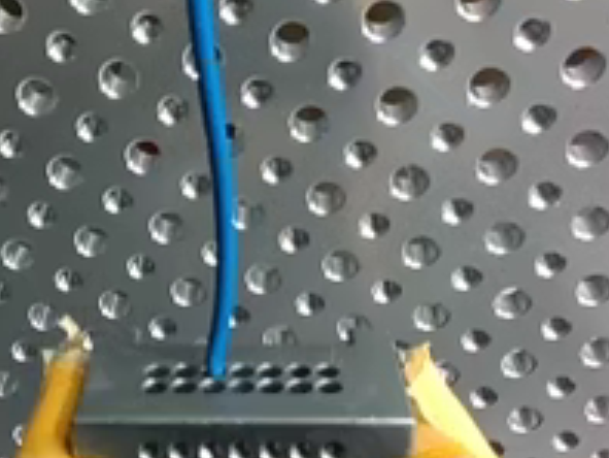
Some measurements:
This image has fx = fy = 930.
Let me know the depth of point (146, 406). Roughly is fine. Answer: 11 centimeters.
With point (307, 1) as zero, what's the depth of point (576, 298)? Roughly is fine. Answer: 4 centimeters.
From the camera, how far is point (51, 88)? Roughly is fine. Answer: 21 centimeters.
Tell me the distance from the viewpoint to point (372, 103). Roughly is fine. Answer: 21 centimeters.
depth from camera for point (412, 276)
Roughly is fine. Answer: 24 centimeters.
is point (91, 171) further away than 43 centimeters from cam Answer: No.
